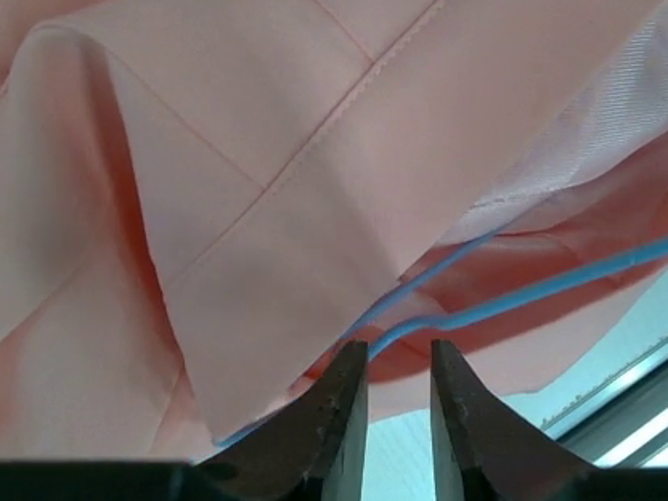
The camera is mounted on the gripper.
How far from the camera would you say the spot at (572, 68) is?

13.6 centimetres

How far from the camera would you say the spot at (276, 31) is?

13.5 centimetres

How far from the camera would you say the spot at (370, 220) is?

13.8 centimetres

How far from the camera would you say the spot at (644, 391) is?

28.1 centimetres

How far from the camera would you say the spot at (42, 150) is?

16.3 centimetres

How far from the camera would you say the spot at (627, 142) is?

18.7 centimetres

